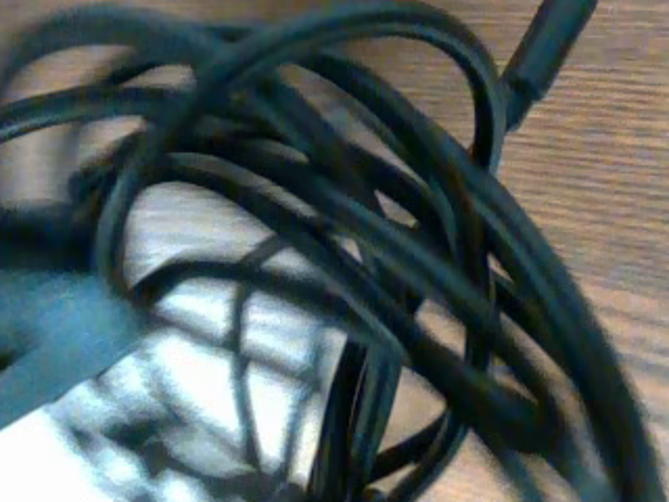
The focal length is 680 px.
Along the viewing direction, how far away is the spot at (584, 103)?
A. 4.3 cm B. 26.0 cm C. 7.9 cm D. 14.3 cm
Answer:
D
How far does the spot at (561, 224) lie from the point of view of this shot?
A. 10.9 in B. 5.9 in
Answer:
B
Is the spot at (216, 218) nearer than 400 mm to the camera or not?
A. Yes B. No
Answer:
A
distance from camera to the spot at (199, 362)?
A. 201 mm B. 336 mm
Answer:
A
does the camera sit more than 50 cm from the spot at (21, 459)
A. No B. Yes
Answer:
A
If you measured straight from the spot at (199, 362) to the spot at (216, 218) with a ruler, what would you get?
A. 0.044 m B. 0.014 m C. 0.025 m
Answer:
A
